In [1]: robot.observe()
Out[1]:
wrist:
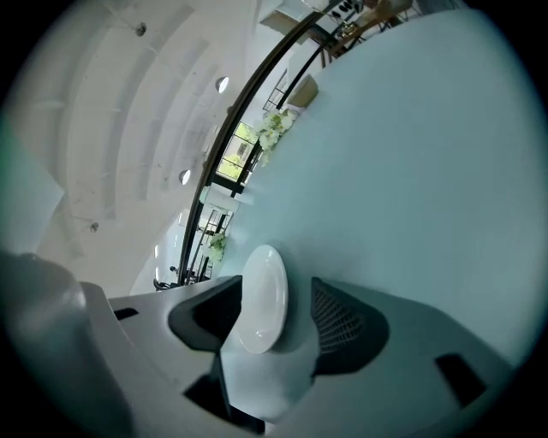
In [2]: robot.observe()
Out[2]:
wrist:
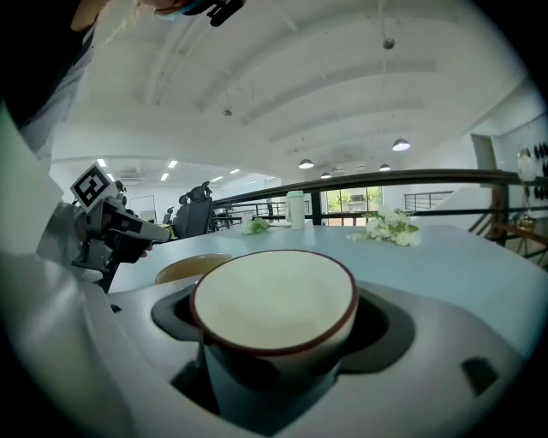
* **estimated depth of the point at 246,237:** 21.5 in
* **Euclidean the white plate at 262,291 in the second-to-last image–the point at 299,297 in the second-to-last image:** 3.1 in
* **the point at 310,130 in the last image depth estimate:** 156.3 in
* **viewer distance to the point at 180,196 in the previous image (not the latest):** 190.1 in
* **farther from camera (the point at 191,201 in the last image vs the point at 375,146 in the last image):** the point at 375,146 in the last image
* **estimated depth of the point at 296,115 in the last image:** 131.6 in
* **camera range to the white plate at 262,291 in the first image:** 7.0 in
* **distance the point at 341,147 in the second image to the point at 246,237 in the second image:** 229.9 in
